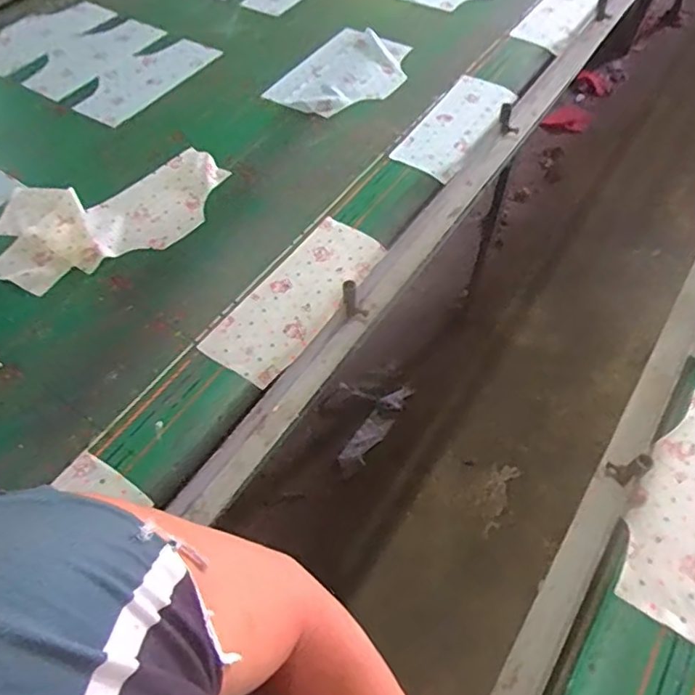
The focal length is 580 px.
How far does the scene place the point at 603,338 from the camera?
6.699 feet

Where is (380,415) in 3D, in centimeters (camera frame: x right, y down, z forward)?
(10.2, 21.4, 180.8)

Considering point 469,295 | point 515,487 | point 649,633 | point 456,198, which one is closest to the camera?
point 649,633

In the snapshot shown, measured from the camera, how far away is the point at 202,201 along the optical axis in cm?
102.1

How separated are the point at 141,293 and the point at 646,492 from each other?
0.760 metres

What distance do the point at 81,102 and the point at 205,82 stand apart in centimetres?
26.6

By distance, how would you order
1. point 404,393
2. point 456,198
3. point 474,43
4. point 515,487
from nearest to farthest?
point 456,198 → point 474,43 → point 515,487 → point 404,393

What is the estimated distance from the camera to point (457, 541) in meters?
1.613

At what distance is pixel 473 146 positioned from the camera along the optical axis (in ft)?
3.687

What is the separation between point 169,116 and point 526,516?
1.336 m

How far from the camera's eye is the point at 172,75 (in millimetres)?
1303

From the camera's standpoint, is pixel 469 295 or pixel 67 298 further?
pixel 469 295

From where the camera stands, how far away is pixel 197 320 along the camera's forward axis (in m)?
0.851

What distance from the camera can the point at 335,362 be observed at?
824 millimetres

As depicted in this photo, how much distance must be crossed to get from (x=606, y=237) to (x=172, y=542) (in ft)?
8.011

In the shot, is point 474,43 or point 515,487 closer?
point 474,43

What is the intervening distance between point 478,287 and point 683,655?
159.0cm

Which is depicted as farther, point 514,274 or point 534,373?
point 514,274

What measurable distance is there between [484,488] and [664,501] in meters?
0.991

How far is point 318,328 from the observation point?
2.715 feet

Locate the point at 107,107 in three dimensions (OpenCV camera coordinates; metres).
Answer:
(-0.522, -0.520, 1.266)

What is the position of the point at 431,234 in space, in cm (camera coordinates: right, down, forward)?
(14.1, -19.0, 98.0)

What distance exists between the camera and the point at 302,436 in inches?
70.45
